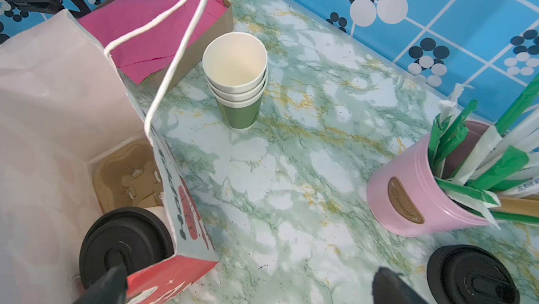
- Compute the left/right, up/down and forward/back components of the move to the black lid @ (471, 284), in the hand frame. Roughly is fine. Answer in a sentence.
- Move the gripper 288 millimeters right, 210 millimeters down and 150 millimeters forward.
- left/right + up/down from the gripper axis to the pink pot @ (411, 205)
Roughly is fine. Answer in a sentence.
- Aligning the claw with the pink pot @ (411, 205) in the gripper's own frame takes 199 millimeters right and 114 millimeters down.
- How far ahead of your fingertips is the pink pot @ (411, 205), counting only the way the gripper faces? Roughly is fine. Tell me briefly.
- Around 177 millimeters to go.
